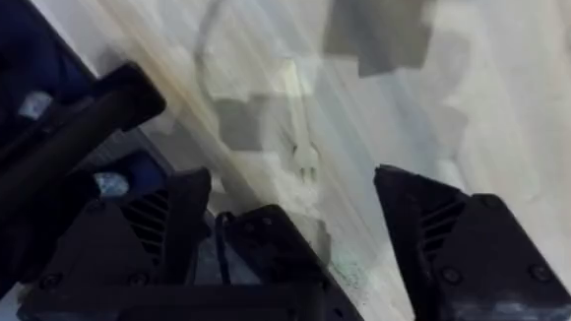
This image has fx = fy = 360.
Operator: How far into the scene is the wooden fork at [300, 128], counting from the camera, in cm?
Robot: 28.5
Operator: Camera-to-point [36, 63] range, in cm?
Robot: 28.8
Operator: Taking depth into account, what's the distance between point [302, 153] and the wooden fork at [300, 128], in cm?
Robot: 2.2
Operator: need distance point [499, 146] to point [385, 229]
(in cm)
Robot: 11.9
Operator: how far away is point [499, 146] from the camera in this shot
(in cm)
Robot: 27.0
